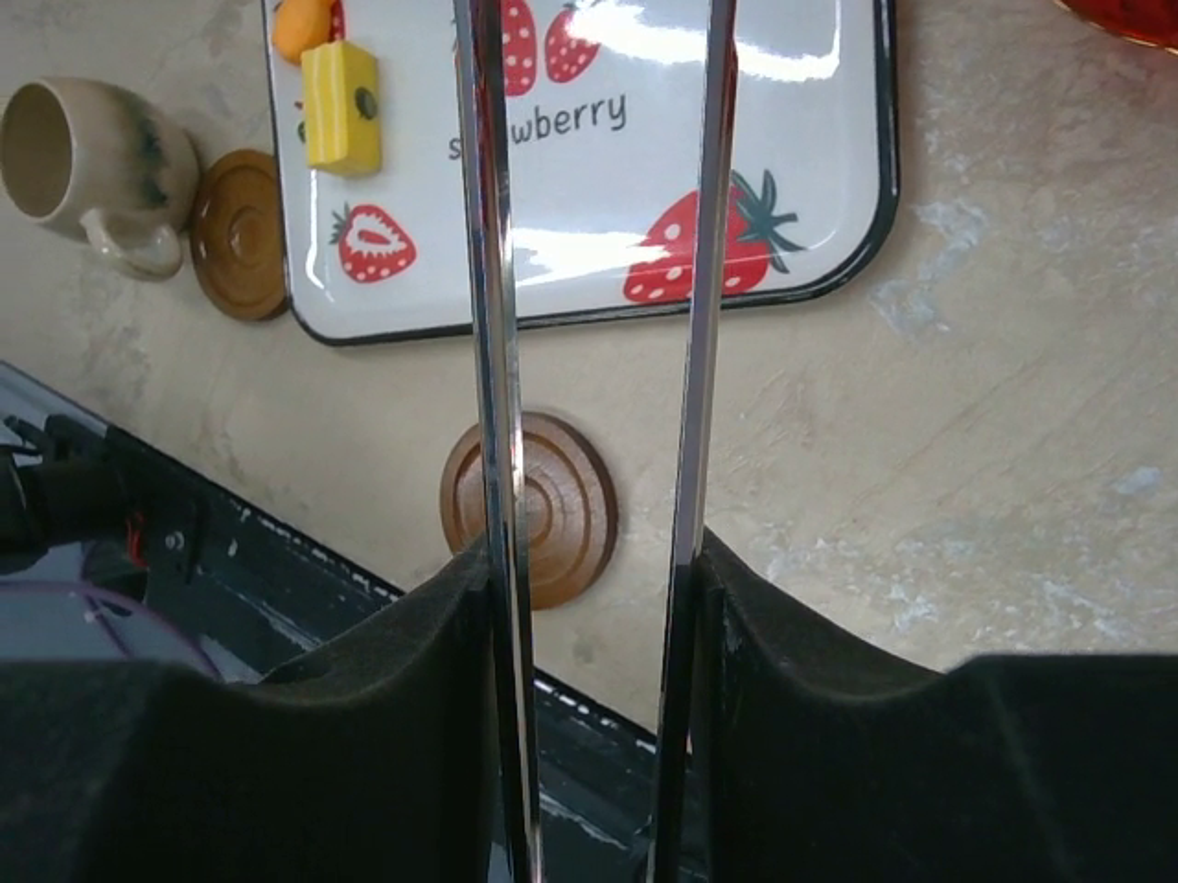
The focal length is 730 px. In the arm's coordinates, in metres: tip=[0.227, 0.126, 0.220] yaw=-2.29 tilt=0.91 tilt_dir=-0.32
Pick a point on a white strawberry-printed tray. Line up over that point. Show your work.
White strawberry-printed tray: pixel (602, 72)
Spot straight below the gripper: (804, 452)
Gap right in the image ~ -0.097 m
Gap up in the image ~ 0.187 m
Image right, in the arm's axes = (cos(yaw), sin(yaw)) = (cos(-2.29), sin(-2.29)) = (-0.659, -0.752)
Image up, in the arm's axes = (-sin(yaw), cos(yaw)) = (0.752, -0.659)
Move = gap right * image right + gap up * image up = -0.097 * (-0.659, -0.752) + 0.187 * (0.752, -0.659) = (0.205, -0.050) m
Target = tip + move = (0.227, 0.126) + (0.205, -0.050) = (0.432, 0.076) m
Length of the move = sqrt(0.205**2 + (-0.050)**2) = 0.211 m
Lined up already (within 0.02 m)? 0.211 >= 0.02, so no
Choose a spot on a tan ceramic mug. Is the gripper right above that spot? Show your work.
Tan ceramic mug: pixel (96, 164)
Spot straight below the gripper: (804, 452)
Gap right in the image ~ -0.394 m
Gap up in the image ~ 0.166 m
Image right, in the arm's axes = (cos(yaw), sin(yaw)) = (cos(-2.29), sin(-2.29)) = (-0.659, -0.752)
Image up, in the arm's axes = (-sin(yaw), cos(yaw)) = (0.752, -0.659)
Move = gap right * image right + gap up * image up = -0.394 * (-0.659, -0.752) + 0.166 * (0.752, -0.659) = (0.384, 0.187) m
Target = tip + move = (0.227, 0.126) + (0.384, 0.187) = (0.611, 0.313) m
Length of the move = sqrt(0.384**2 + 0.187**2) = 0.427 m
Lined up (within 0.02 m)? 0.427 >= 0.02, so no
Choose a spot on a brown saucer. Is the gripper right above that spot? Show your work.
Brown saucer: pixel (234, 234)
Spot straight below the gripper: (804, 452)
Gap right in the image ~ -0.373 m
Gap up in the image ~ 0.137 m
Image right, in the arm's axes = (cos(yaw), sin(yaw)) = (cos(-2.29), sin(-2.29)) = (-0.659, -0.752)
Image up, in the arm's axes = (-sin(yaw), cos(yaw)) = (0.752, -0.659)
Move = gap right * image right + gap up * image up = -0.373 * (-0.659, -0.752) + 0.137 * (0.752, -0.659) = (0.349, 0.190) m
Target = tip + move = (0.227, 0.126) + (0.349, 0.190) = (0.576, 0.316) m
Length of the move = sqrt(0.349**2 + 0.190**2) = 0.397 m
Lined up (within 0.02 m)? 0.397 >= 0.02, so no
